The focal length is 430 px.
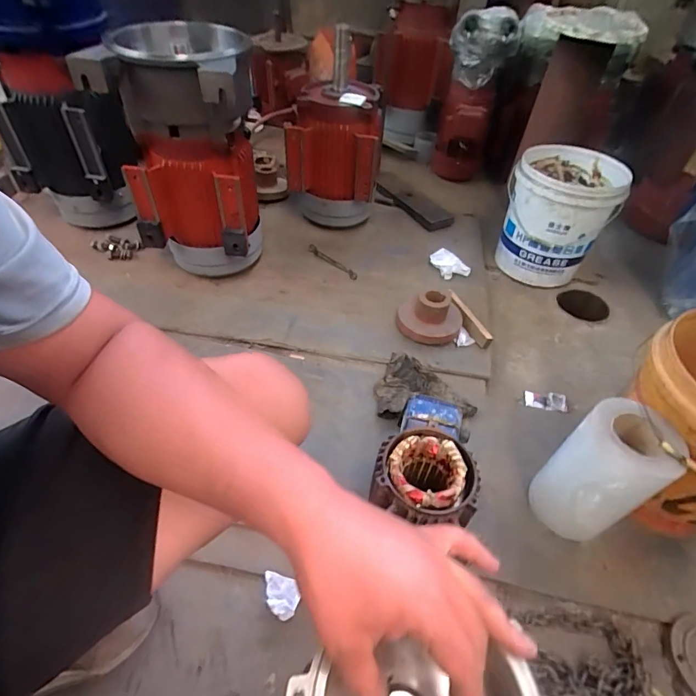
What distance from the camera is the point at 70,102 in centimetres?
113.2

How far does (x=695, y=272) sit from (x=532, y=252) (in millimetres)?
412

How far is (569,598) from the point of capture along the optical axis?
2.359 feet

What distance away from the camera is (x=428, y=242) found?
4.471ft

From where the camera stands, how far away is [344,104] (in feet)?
4.038

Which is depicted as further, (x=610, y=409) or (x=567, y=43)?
(x=567, y=43)

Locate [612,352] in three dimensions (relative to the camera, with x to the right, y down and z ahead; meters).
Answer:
(0.694, 0.010, 1.125)

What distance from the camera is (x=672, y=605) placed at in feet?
2.381

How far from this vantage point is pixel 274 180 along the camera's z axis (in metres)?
1.582

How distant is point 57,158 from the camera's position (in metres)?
1.204

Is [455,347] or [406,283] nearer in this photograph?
[455,347]

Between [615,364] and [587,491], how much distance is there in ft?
1.901

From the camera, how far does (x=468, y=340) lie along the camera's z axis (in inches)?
42.84

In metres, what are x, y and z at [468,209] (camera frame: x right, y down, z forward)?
(0.434, -0.499, 1.540)

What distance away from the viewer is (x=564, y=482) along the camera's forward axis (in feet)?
2.272

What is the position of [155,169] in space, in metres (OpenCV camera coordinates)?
(-0.469, -0.435, 1.044)

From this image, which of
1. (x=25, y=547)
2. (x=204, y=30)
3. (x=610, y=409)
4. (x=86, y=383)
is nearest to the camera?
(x=86, y=383)

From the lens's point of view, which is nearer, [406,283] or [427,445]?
[427,445]

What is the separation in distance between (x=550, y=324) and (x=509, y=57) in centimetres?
82.4

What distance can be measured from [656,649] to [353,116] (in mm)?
1309

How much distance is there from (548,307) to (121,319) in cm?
112.2

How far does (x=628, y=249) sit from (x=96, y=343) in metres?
1.522

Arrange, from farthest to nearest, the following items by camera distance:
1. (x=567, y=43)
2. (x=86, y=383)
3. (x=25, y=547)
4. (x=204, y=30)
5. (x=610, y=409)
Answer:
(x=567, y=43) > (x=204, y=30) > (x=610, y=409) > (x=25, y=547) > (x=86, y=383)
